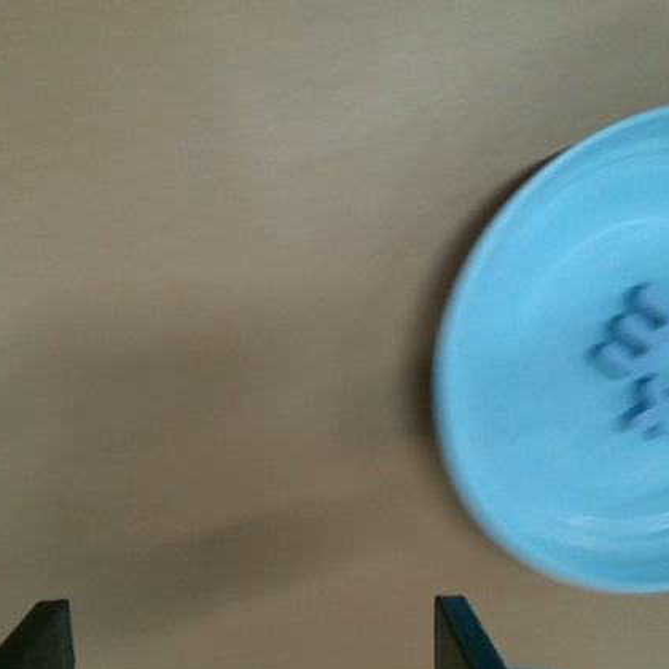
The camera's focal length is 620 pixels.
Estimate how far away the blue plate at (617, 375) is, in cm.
25.3
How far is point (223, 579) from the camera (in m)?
0.277
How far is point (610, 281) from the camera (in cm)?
25.4
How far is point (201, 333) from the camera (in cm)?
25.1
